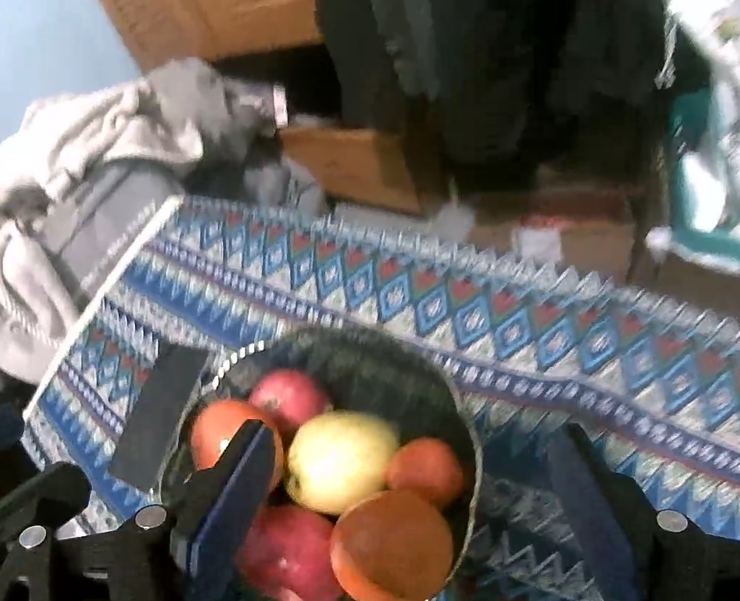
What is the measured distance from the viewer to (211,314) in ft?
1.501

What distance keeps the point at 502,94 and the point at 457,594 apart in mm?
491

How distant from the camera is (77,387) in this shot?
453 mm

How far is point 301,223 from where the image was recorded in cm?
46.1

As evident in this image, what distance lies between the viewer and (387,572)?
18.1 cm

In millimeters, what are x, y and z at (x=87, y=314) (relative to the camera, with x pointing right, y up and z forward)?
(-374, -15, 503)

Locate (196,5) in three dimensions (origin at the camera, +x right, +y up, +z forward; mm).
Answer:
(-360, 590, 701)

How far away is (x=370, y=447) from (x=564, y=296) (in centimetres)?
18.7

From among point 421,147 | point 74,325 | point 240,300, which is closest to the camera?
point 240,300

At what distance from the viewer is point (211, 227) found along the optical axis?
1.644 ft

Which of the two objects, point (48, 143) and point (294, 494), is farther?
point (48, 143)

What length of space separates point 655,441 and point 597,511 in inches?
8.63

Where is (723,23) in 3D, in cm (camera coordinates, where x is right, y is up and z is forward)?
(32.1, 26.9, 25.6)

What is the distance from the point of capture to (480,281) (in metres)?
0.356

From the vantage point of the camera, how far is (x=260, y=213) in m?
0.493

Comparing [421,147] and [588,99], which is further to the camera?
[421,147]

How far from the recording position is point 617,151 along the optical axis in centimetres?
53.9

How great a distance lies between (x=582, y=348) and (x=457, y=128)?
33.4 centimetres

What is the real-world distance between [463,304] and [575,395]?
12.4 cm

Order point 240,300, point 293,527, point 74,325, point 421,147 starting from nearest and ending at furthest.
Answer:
point 293,527, point 240,300, point 74,325, point 421,147

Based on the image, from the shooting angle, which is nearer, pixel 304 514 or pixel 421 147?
pixel 304 514

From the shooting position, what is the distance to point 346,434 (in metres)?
0.269

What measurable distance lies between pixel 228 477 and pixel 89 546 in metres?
0.037
